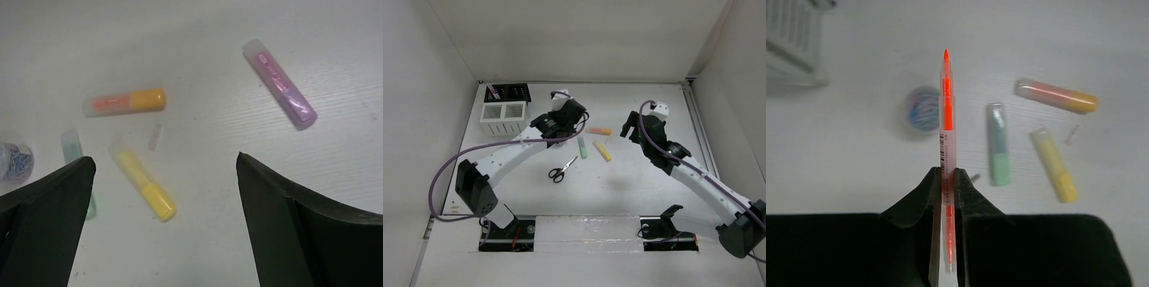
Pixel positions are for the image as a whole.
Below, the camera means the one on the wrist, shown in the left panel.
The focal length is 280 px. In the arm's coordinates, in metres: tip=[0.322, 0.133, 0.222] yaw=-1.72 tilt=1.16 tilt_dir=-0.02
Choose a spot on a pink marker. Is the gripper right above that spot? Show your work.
Pink marker: at (280, 83)
Spot straight below the gripper: (221, 183)
Offset right in the picture ≈ 0.076 m
Offset up in the picture ≈ 0.105 m
Picture right, in the arm's axes = (cos(yaw), sin(yaw)) = (cos(-1.72), sin(-1.72)) = (-0.149, -0.989)
Picture up, in the arm's axes = (-sin(yaw), cos(yaw)) = (0.989, -0.149)
Move = offset right · picture right + offset up · picture up = 0.076 · (-0.149, -0.989) + 0.105 · (0.989, -0.149) = (0.093, -0.091) m
Target = tip + move = (0.322, 0.133) + (0.093, -0.091) = (0.415, 0.042) m
Length of the move = √(0.093² + (-0.091)²) = 0.130 m
Lined up (within 0.02 m)? 0.130 ≥ 0.02, so no
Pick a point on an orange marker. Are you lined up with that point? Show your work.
Orange marker: at (127, 102)
Spot straight below the gripper: (221, 183)
Offset right in the picture ≈ -0.110 m
Offset up in the picture ≈ 0.103 m
Picture right, in the arm's axes = (cos(yaw), sin(yaw)) = (cos(-1.72), sin(-1.72)) = (-0.149, -0.989)
Picture up, in the arm's axes = (-sin(yaw), cos(yaw)) = (0.989, -0.149)
Move = offset right · picture right + offset up · picture up = -0.110 · (-0.149, -0.989) + 0.103 · (0.989, -0.149) = (0.118, 0.093) m
Target = tip + move = (0.322, 0.133) + (0.118, 0.093) = (0.440, 0.226) m
Length of the move = √(0.118² + 0.093²) = 0.150 m
Lined up (within 0.02 m)? 0.150 ≥ 0.02, so no
